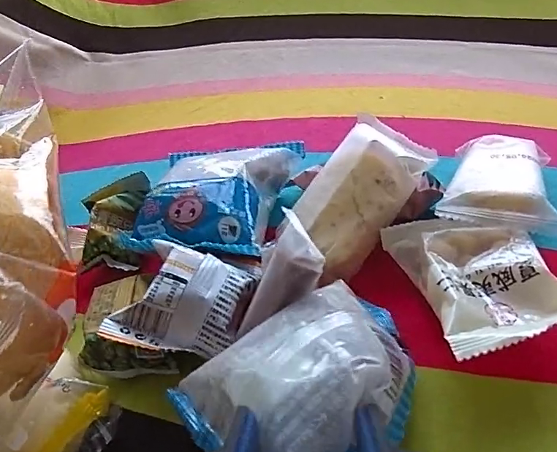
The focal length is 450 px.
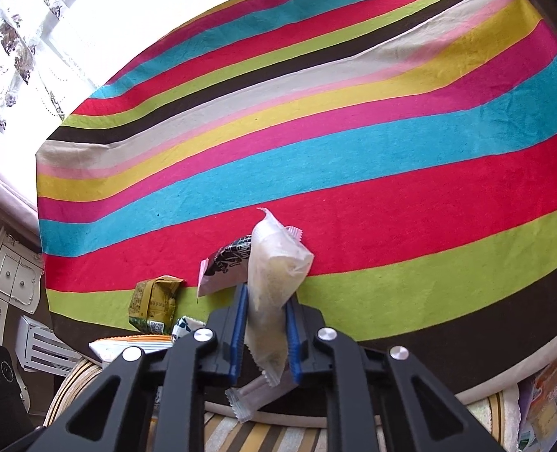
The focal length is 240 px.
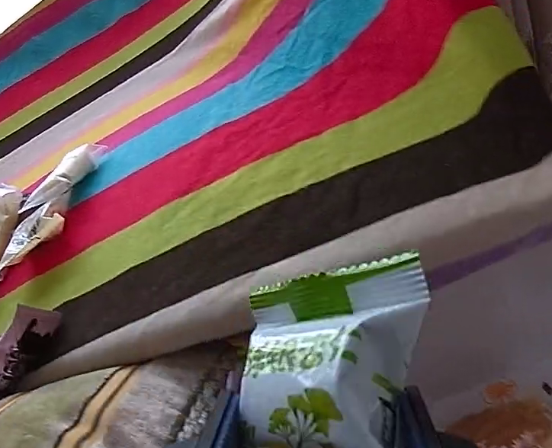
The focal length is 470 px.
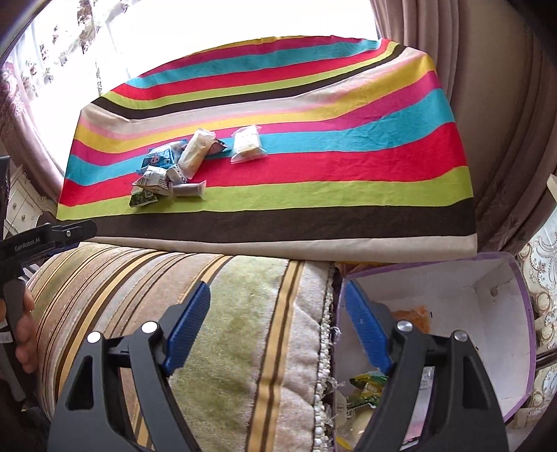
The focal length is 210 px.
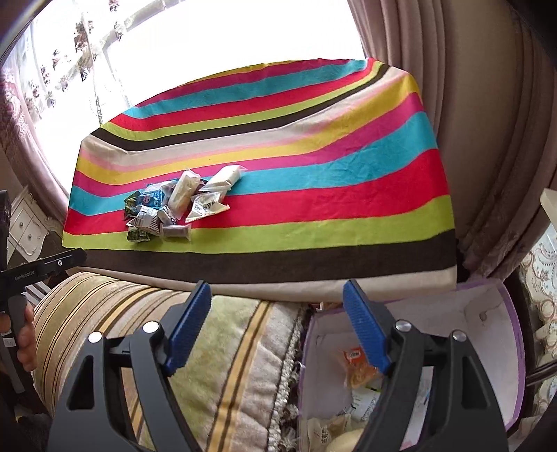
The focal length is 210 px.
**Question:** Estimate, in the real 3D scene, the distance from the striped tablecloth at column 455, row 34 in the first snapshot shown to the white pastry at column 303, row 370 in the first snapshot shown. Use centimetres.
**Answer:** 36 cm

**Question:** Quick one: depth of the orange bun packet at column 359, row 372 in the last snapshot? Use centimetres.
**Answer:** 22 cm

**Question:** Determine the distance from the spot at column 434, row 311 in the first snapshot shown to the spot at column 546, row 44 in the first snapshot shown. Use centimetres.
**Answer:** 31 cm

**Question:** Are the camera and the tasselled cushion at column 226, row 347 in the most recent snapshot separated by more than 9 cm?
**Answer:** yes

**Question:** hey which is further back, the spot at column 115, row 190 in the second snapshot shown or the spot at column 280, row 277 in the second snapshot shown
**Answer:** the spot at column 115, row 190 in the second snapshot shown

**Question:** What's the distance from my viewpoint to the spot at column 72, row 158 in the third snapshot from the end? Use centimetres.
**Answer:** 37 cm

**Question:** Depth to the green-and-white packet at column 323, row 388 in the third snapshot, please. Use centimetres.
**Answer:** 9 cm

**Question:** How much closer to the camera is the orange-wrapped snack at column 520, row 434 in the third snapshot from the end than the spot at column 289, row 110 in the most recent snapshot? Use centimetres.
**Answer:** 30 cm

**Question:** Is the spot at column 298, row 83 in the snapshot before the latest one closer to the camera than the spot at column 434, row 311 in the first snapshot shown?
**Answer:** no

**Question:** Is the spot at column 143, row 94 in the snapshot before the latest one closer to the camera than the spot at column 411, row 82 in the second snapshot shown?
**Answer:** no

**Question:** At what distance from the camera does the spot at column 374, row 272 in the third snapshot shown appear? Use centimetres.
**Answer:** 11 cm

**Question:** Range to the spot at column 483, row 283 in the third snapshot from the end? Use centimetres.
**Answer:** 21 cm

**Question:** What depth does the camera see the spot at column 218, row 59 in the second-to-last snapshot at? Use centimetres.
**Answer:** 49 cm

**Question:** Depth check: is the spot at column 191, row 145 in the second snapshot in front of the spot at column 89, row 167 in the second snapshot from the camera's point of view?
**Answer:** yes

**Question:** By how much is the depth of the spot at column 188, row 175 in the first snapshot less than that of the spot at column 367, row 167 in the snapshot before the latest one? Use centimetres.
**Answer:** 5 cm

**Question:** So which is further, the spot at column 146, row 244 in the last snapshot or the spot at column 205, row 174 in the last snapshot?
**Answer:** the spot at column 205, row 174 in the last snapshot

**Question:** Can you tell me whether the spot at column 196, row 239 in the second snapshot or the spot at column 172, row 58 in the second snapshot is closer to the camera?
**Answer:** the spot at column 196, row 239 in the second snapshot

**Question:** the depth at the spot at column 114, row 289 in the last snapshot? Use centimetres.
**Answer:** 22 cm

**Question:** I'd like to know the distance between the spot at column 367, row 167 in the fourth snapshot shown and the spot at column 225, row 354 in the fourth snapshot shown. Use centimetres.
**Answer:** 27 cm

